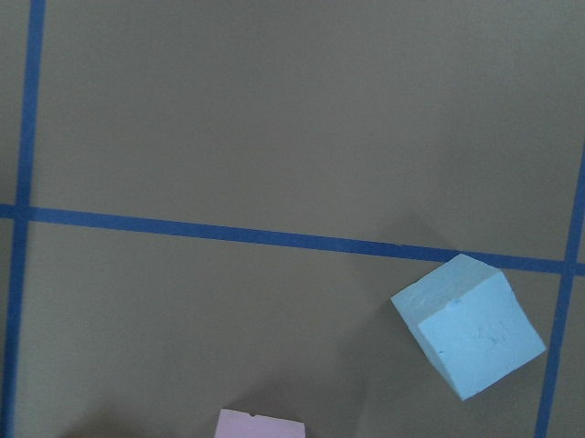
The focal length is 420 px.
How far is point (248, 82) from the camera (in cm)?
29.4
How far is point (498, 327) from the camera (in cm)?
25.9
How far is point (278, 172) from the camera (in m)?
0.300
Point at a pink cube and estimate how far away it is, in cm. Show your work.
Position in the image: (234, 424)
Edges: (218, 423), (303, 423)
Size in pixels = 303 - 218 = 85 px
Actual size ~ 6.3 cm
Distance from the camera = focal length * actual size / size in pixels = 420 * 6.3 / 85 = 31.1 cm
